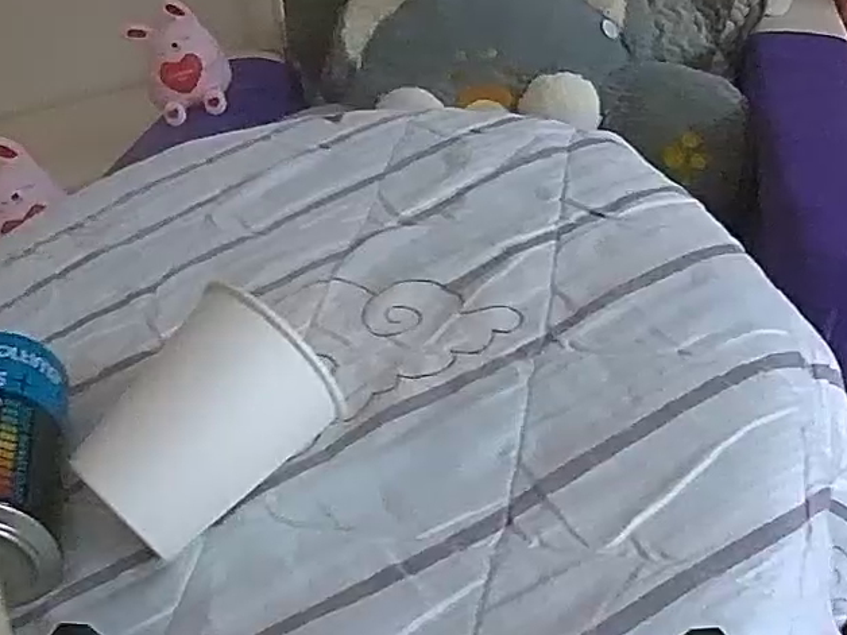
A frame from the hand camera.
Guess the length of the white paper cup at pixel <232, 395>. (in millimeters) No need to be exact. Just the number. 88
